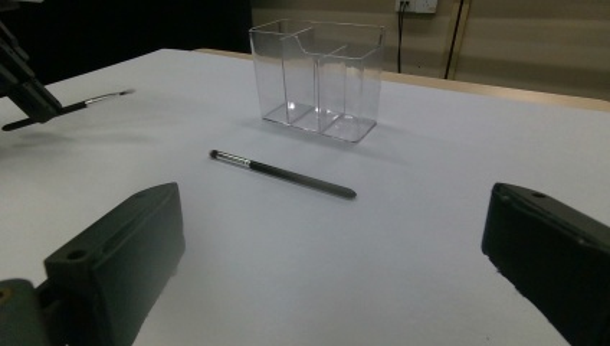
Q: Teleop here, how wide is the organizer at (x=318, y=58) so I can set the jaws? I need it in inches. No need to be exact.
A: 5 in
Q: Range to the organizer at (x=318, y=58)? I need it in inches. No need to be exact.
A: 11 in
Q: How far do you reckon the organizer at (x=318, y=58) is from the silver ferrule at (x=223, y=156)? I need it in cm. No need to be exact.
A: 13 cm
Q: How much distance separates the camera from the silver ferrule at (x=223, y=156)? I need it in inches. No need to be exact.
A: 12 in
